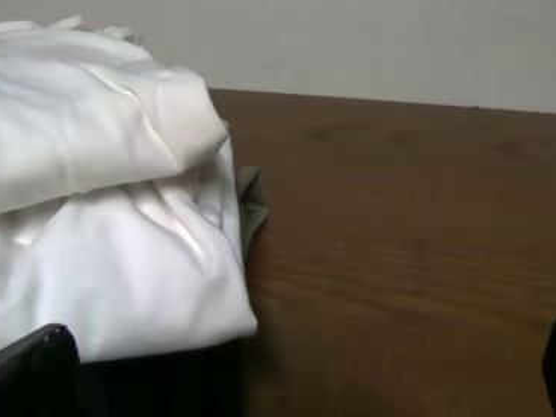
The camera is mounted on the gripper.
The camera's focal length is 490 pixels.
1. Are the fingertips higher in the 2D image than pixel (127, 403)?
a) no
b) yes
b) yes
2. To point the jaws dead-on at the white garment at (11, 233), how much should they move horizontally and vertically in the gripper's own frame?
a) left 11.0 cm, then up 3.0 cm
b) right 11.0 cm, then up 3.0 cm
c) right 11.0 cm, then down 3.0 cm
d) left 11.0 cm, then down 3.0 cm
d) left 11.0 cm, then down 3.0 cm
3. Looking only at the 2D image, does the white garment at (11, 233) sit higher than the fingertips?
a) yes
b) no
a) yes
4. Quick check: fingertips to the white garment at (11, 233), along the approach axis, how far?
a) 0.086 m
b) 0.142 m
a) 0.086 m
